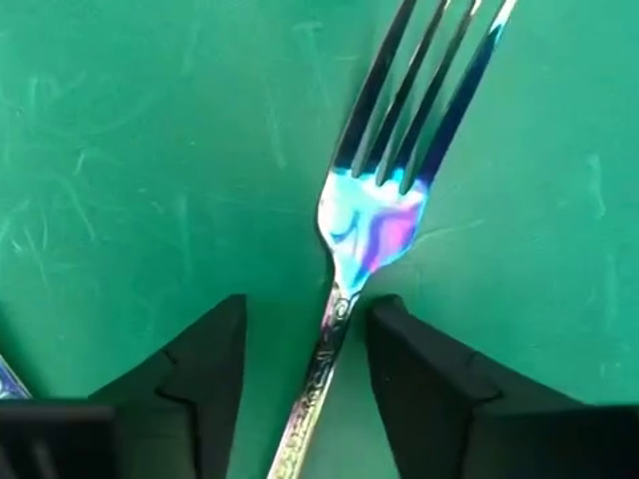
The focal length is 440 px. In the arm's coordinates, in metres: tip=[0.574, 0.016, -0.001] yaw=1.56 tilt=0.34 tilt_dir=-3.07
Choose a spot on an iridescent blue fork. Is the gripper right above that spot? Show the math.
Iridescent blue fork: pixel (378, 228)
Spot straight below the gripper: (307, 316)
Gap right in the image: about 0.015 m
Gap up in the image: about 0.022 m
Image right, in the arm's axes = (cos(yaw), sin(yaw)) = (cos(1.56), sin(1.56)) = (0.011, 1.000)
Image up, in the arm's axes = (-sin(yaw), cos(yaw)) = (-1.000, 0.011)
Move = gap right * image right + gap up * image up = 0.015 * (0.011, 1.000) + 0.022 * (-1.000, 0.011) = (-0.022, 0.015) m
New position = tip + move = (0.574, 0.016) + (-0.022, 0.015) = (0.552, 0.031) m
Distance to move = sqrt((-0.022)^2 + 0.015^2) = 0.027 m
Lined up (within 0.02 m)? 0.027 >= 0.02, so no
